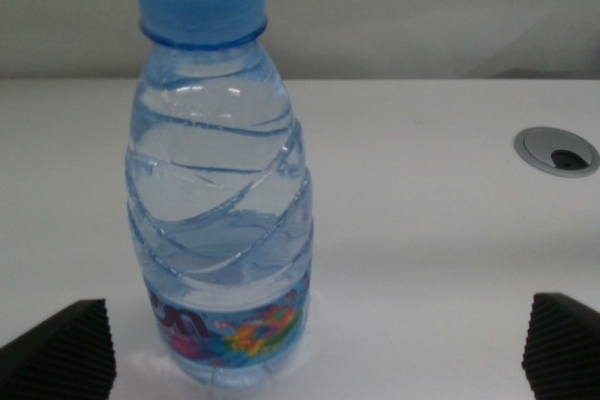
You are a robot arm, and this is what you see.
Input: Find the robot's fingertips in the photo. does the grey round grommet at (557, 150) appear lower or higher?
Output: Higher.
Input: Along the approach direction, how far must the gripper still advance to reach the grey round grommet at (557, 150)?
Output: 24.9cm.
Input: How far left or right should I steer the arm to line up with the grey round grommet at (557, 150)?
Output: Right 17.6cm.
